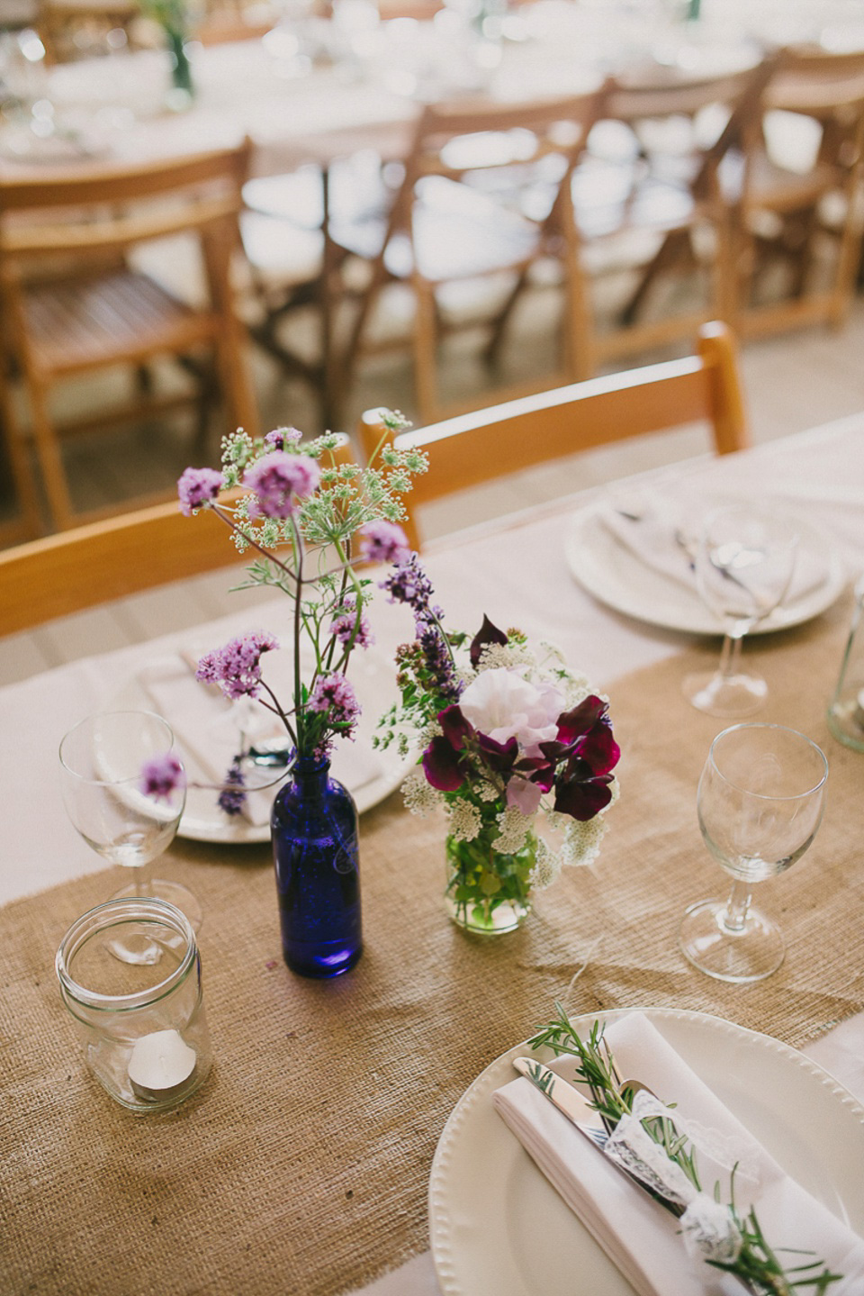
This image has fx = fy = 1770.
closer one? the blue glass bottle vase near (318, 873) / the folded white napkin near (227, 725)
the blue glass bottle vase
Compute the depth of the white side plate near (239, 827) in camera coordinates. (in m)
1.218m
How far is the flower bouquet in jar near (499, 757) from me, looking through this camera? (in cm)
101.7cm
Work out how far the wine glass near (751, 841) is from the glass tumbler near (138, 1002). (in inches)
15.2in
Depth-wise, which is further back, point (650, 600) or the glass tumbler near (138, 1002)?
point (650, 600)
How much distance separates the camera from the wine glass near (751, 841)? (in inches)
43.1in
